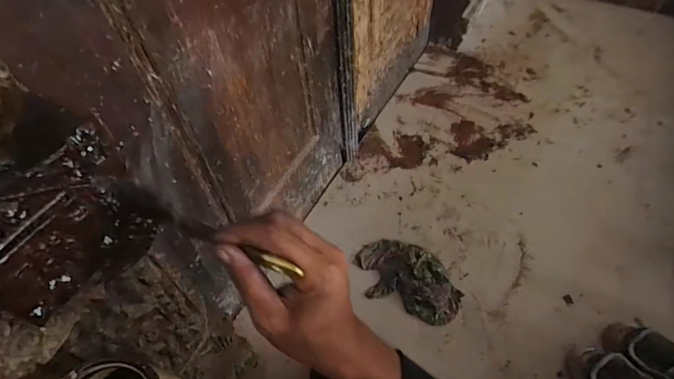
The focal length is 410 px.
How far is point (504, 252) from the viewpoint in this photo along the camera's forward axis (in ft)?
3.207

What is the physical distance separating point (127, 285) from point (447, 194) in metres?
0.850

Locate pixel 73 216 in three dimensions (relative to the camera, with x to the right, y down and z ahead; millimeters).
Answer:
(-196, 20, 302)

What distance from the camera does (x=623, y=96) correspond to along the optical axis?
4.041 ft

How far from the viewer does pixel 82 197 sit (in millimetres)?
306

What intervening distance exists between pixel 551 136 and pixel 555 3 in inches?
29.25

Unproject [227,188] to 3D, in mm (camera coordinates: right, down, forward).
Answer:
(-197, -2, 733)

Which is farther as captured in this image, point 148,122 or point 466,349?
point 466,349

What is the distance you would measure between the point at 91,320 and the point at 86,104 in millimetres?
232

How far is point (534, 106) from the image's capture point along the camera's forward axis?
129.0cm

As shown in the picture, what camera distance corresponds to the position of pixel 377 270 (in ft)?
3.164

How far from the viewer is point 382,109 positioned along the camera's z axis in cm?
130.1

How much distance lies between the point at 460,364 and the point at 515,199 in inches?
18.36

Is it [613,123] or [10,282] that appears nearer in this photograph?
[10,282]

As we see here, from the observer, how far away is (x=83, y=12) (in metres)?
0.413

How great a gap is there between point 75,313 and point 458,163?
99.8 cm

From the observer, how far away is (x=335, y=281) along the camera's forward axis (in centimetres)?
29.2

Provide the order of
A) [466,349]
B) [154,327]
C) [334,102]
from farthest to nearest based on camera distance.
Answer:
1. [334,102]
2. [466,349]
3. [154,327]

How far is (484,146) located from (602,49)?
651mm

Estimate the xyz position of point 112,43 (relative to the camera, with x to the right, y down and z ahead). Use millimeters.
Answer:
(-249, -163, 451)

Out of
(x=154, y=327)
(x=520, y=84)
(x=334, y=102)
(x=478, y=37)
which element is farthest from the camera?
(x=478, y=37)

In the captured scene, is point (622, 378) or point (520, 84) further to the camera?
point (520, 84)

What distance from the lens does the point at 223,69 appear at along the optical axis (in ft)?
2.014
